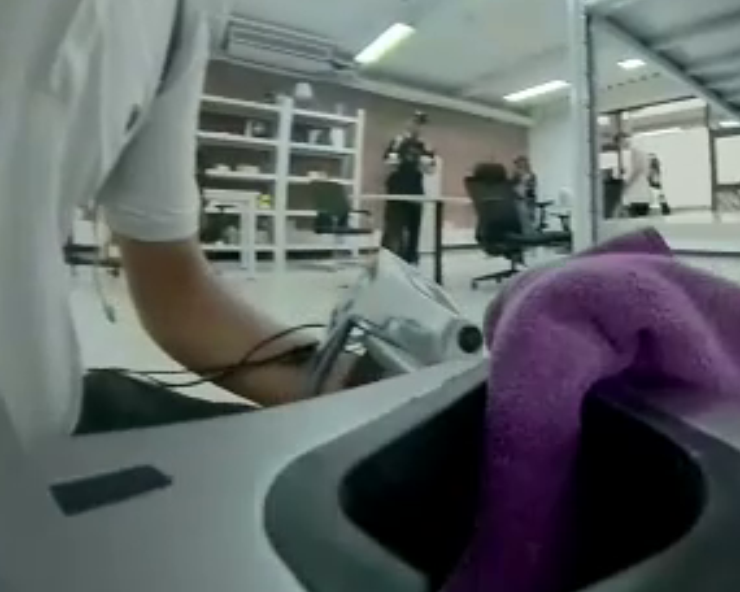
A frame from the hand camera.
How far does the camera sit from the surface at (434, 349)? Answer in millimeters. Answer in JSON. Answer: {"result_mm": 227}
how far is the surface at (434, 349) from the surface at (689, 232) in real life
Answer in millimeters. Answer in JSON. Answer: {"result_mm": 464}
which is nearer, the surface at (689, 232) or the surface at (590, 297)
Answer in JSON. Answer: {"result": "surface at (590, 297)"}
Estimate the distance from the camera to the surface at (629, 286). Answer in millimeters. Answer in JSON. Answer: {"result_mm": 77}
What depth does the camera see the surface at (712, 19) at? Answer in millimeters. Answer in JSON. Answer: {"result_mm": 401}
